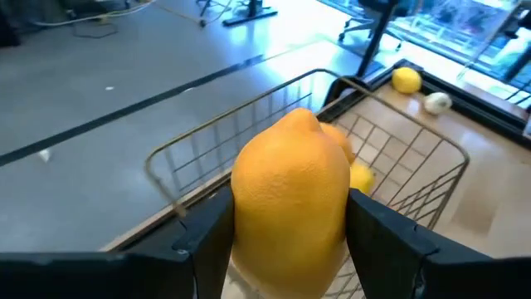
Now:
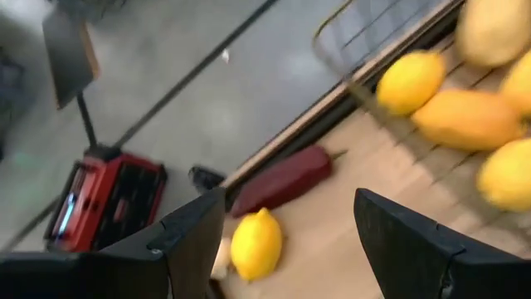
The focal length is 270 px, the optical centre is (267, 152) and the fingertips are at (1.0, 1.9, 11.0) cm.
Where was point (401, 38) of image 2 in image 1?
[223, 173]
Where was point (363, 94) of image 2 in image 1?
[185, 213]
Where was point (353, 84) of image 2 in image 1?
[180, 205]
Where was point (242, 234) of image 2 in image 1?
out of view
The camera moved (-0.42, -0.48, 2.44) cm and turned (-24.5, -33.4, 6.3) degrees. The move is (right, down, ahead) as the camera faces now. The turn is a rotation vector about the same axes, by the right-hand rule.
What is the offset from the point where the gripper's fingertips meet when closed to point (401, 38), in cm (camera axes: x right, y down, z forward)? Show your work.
In image 1: (223, 173)
Lens distortion: small, but the shift is too small to rely on once the turn is undone
Estimated depth ~ 29.0 cm
Right of the camera ~ 14.6 cm
Down from the camera ~ -12.4 cm
From the fingertips = (right, down, depth) - fingertips = (14.6, -12.4, 29.0) - (1.0, 1.9, 11.0) = (13.6, -14.3, 18.0) cm
If I closed now, would that point be between the fingertips? no
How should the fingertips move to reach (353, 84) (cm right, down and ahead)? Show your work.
In image 1: (180, 205)
Lens distortion: small
Corrected for the turn = (180, 205) rotated by (24.5, 33.4, -6.3) degrees = (344, 85)
Shift in x = 344 - 353 = -9 px, too small to triangulate
Estimated depth ~ 30.1 cm
Right of the camera = (x - centre x) * depth / focal length = (353 - 267) * 30.1 / 270 = 9.6 cm
Down from the camera = (y - centre y) * depth / focal length = (84 - 152) * 30.1 / 270 = -7.6 cm
From the fingertips = (right, down, depth) - fingertips = (9.6, -7.6, 30.1) - (1.0, 1.9, 11.0) = (8.6, -9.5, 19.1) cm
If I closed now, would that point be between the fingertips? no
